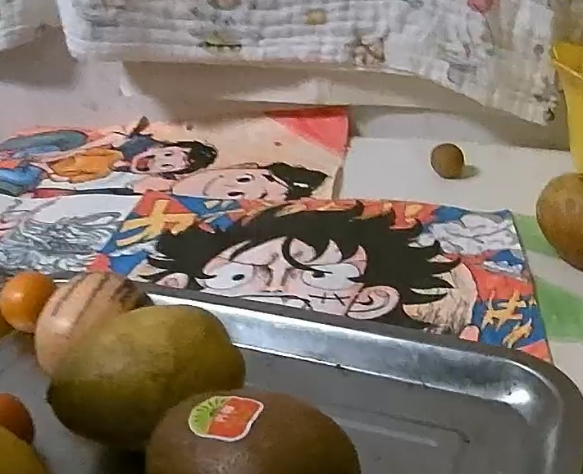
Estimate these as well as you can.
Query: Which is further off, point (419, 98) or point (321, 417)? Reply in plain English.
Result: Farther: point (419, 98)
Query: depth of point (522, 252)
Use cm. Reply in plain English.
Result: 35.7 cm from the camera.
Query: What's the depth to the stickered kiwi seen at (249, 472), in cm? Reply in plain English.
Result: About 15.6 cm from the camera.
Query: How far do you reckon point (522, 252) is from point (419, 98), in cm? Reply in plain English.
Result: Best guess: 22.3 cm.
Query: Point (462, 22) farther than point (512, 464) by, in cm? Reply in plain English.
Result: Looks like 26.2 cm.
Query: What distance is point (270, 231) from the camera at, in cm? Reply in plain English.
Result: 39.6 cm or so.
